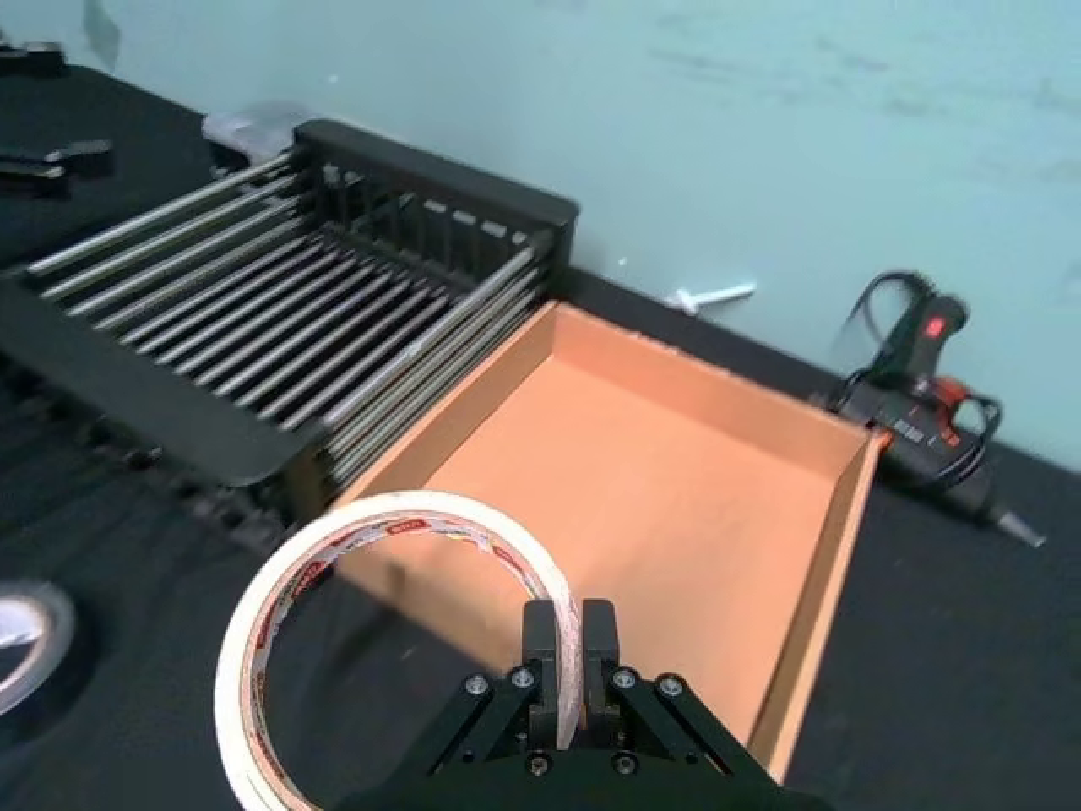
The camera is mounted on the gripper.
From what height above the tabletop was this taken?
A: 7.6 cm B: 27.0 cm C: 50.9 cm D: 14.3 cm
B

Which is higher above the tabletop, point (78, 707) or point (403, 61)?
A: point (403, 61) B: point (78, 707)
A

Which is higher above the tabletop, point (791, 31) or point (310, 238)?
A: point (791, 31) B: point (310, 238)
A

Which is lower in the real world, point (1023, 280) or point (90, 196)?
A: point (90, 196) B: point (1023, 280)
A

